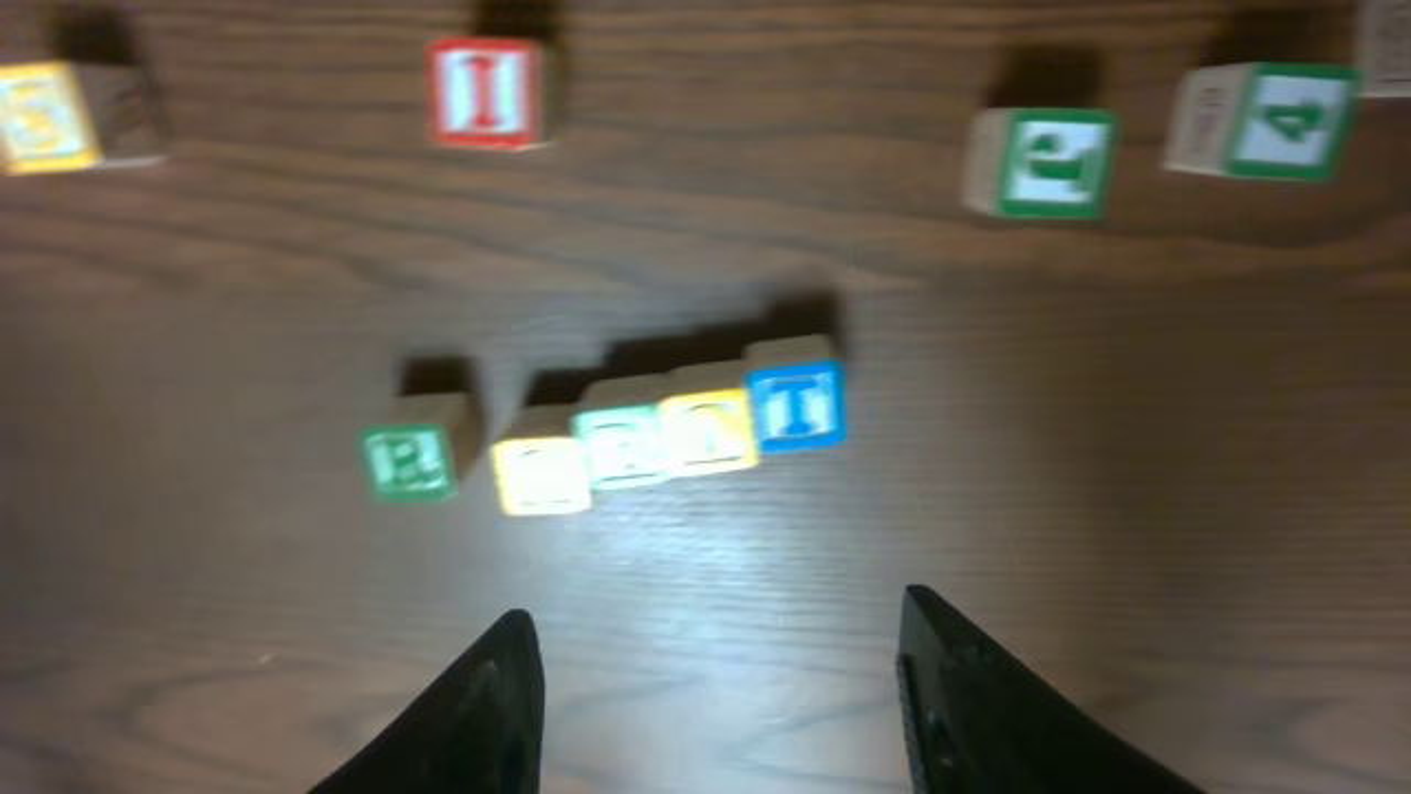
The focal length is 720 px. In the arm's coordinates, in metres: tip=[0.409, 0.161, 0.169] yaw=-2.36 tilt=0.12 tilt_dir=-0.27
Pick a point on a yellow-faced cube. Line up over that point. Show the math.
Yellow-faced cube: pixel (708, 426)
Spot straight below the gripper: (730, 335)
Gap right in the picture ≈ -0.007 m
Gap up in the picture ≈ -0.024 m
Picture right, in the arm's axes = (cos(yaw), sin(yaw)) = (cos(-2.36), sin(-2.36)) = (-0.710, -0.704)
Picture up, in the arm's axes = (-sin(yaw), cos(yaw)) = (0.704, -0.710)
Move = gap right × picture right + gap up × picture up = -0.007 × (-0.710, -0.704) + (-0.024) × (0.704, -0.710) = (-0.012, 0.022) m
Target = tip + move = (0.409, 0.161) + (-0.012, 0.022) = (0.397, 0.183) m
Distance to move = √((-0.012)² + 0.022²) = 0.025 m
Lined up to begin with (within 0.02 m)? 0.025 ≥ 0.02, so no
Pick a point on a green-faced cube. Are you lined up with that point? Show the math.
Green-faced cube: pixel (1262, 122)
Spot straight below the gripper: (730, 335)
Gap right in the picture ≈ 0.149 m
Gap up in the picture ≈ 0.073 m
Picture right, in the arm's axes = (cos(yaw), sin(yaw)) = (cos(-2.36), sin(-2.36)) = (-0.710, -0.704)
Picture up, in the arm's axes = (-sin(yaw), cos(yaw)) = (0.704, -0.710)
Move = gap right × picture right + gap up × picture up = 0.149 × (-0.710, -0.704) + 0.073 × (0.704, -0.710) = (-0.054, -0.157) m
Target = tip + move = (0.409, 0.161) + (-0.054, -0.157) = (0.355, 0.004) m
Distance to move = √((-0.054)² + (-0.157)²) = 0.166 m
Lined up (within 0.02 m)? 0.166 ≥ 0.02, so no
